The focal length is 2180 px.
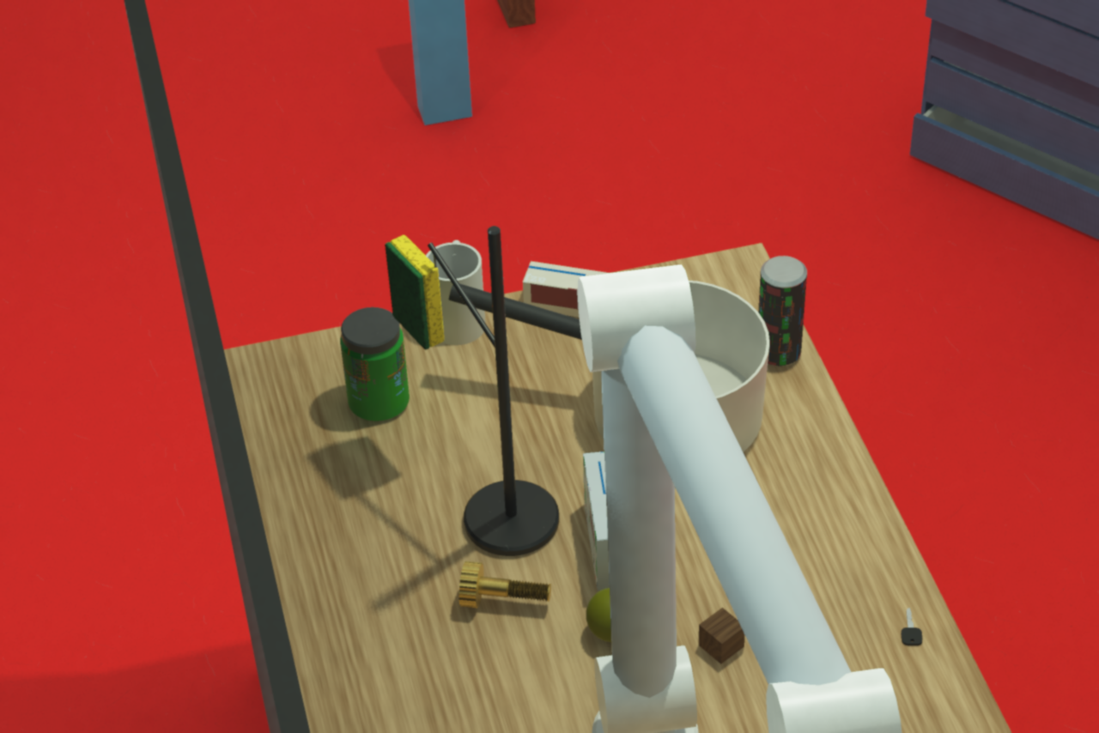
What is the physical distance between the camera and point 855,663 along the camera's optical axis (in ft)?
7.376

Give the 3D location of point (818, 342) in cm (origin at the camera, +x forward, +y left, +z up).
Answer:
(348.9, -43.2, 3.8)

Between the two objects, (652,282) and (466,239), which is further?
(466,239)

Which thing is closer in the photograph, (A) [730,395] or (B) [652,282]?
(B) [652,282]

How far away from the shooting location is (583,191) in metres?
3.775

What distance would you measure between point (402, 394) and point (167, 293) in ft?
4.000

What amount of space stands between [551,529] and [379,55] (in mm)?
1892

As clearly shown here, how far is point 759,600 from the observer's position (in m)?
1.684

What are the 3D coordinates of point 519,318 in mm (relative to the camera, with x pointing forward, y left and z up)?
(2460, 33, 54)

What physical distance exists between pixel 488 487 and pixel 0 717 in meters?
0.971

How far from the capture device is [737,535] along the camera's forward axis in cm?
170.7

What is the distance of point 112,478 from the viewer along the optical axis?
332.1cm

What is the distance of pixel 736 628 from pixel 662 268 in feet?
1.816

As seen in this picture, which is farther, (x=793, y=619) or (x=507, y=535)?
(x=507, y=535)

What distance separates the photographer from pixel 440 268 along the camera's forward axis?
2.596m

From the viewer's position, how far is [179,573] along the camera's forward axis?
318.1 centimetres

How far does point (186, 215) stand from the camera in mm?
1936
